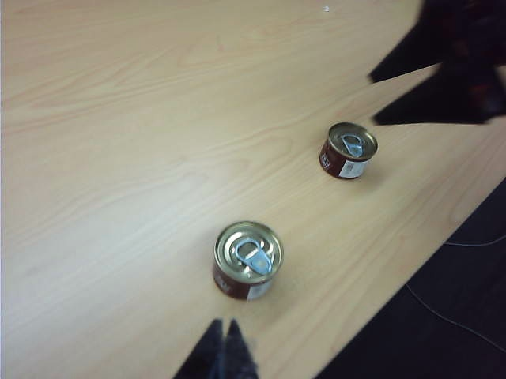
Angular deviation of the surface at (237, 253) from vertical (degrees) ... 85
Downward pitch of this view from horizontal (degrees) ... 50
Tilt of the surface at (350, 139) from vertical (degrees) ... 86
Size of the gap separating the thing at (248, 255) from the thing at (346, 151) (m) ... 0.129
